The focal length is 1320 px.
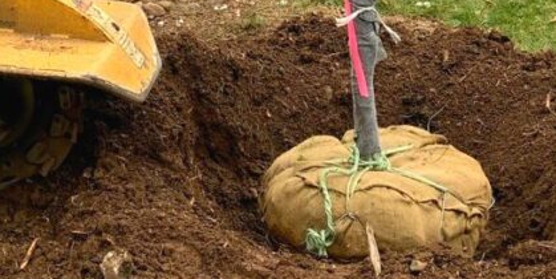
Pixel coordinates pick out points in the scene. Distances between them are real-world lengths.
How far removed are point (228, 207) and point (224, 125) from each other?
0.46 metres

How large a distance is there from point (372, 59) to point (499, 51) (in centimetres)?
154

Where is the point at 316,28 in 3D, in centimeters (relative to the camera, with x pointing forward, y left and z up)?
(616, -18, 51)

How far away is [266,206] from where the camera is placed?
4721mm

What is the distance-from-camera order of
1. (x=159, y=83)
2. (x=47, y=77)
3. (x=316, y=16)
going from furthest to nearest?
(x=316, y=16) > (x=159, y=83) > (x=47, y=77)

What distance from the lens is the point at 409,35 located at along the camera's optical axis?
627 centimetres

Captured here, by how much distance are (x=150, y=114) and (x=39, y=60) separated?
0.73 m

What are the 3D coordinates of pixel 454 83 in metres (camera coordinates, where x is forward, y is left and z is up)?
(5.67, -0.74, 0.24)

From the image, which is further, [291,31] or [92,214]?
[291,31]

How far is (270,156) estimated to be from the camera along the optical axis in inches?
209

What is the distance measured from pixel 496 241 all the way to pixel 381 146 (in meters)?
0.51

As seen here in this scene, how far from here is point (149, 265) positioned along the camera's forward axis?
13.8ft

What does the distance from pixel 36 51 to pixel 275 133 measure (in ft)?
4.33

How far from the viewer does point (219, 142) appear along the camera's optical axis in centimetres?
527

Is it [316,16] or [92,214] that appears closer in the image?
[92,214]

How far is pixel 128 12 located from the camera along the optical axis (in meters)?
4.95

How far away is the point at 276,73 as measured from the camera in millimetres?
5686

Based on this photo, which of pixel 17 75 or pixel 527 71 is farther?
pixel 527 71

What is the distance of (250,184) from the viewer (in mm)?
5169

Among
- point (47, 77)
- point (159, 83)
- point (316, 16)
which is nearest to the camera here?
point (47, 77)

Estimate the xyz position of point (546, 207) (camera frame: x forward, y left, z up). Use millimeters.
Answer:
(4675, -917, -235)

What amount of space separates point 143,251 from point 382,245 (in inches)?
31.2

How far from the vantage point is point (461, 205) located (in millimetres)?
4509
